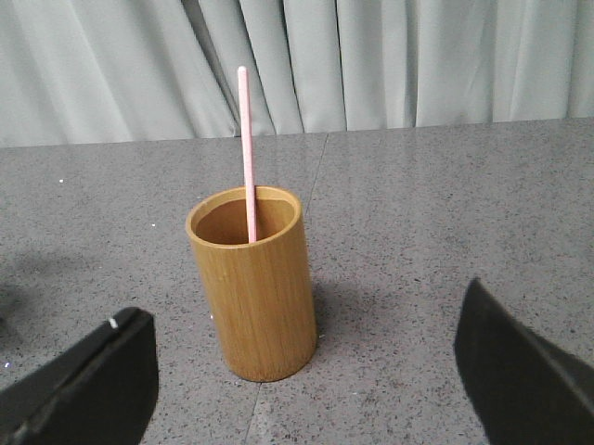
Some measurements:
Let me check the distance from the pink chopstick at (242,73) to the cup at (256,283). In centimetres, please. -> 15.5 cm
How wide is the cup at (256,283) from the gripper's point of view? In centimetres, please. -> 7.5 cm
Longest side of the cup at (256,283) — how long? In centimetres, please. -> 15.0 cm
Estimate depth: the cup at (256,283). In centimetres, please. -> 30.2 cm
